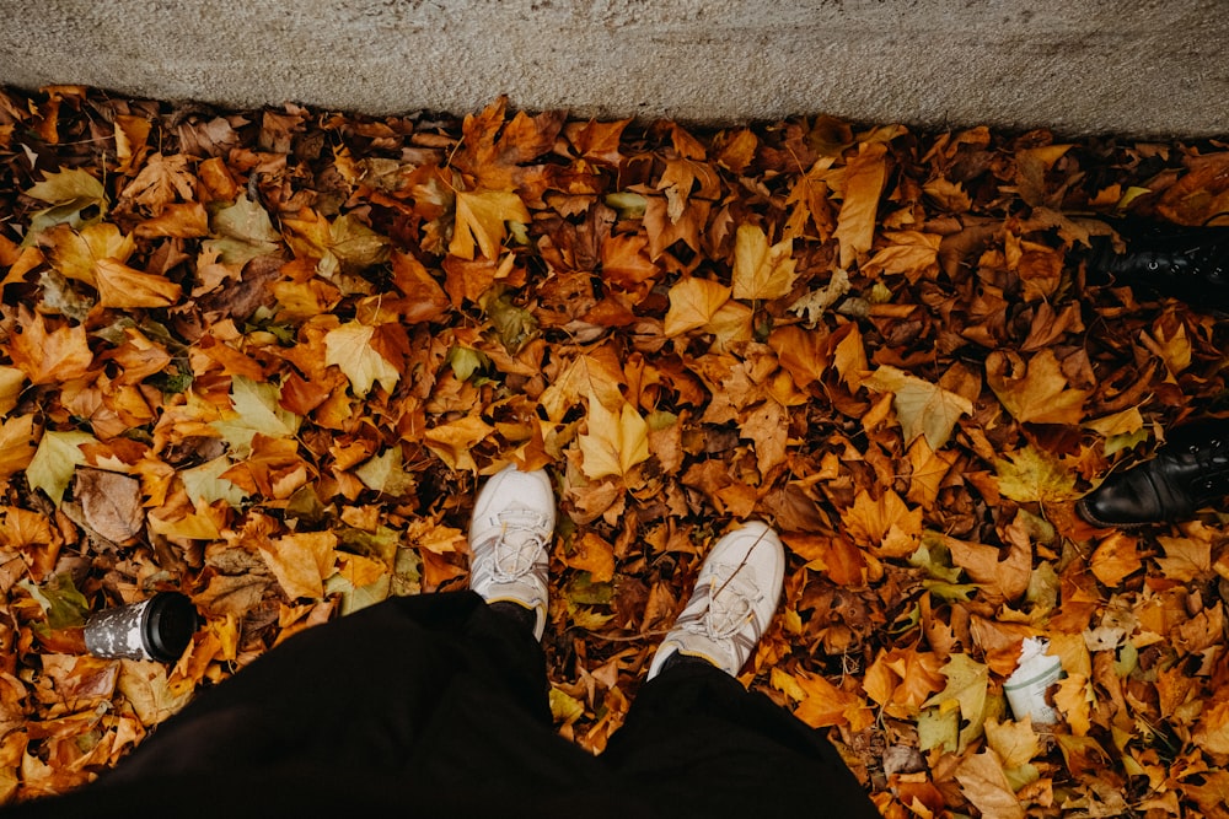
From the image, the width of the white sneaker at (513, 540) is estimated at ten centimetres.
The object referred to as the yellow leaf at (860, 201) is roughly sixteen centimetres long.
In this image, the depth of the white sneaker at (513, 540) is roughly one hundred two centimetres.
